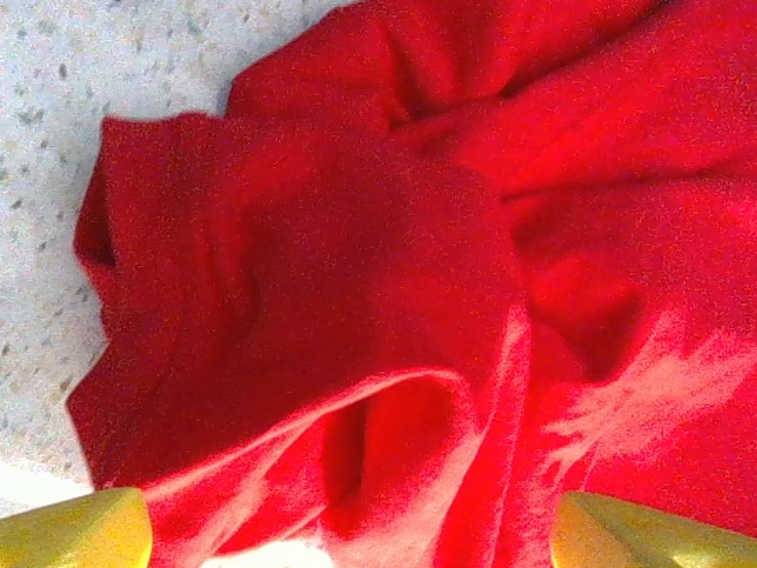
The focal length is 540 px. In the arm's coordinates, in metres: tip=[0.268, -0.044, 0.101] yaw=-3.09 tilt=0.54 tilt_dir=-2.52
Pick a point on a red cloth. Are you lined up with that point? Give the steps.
Red cloth: pixel (457, 280)
Going straight down, the gripper lands at: (287, 449)
Error right in the image ≈ 0.038 m
Error up in the image ≈ 0.037 m
Image right, in the arm's axes = (cos(yaw), sin(yaw)) = (cos(-3.09), sin(-3.09)) = (-0.999, -0.052)
Image up, in the arm's axes = (-sin(yaw), cos(yaw)) = (0.052, -0.999)
Move = error right × image right + error up × image up = 0.038 × (-0.999, -0.052) + 0.037 × (0.052, -0.999) = (-0.036, -0.039) m
Goal = tip + move = (0.268, -0.044) + (-0.036, -0.039) = (0.232, -0.083) m
Distance to move = √((-0.036)² + (-0.039)²) = 0.053 m
Lined up (within 0.02 m)? 0.053 ≥ 0.02, so no
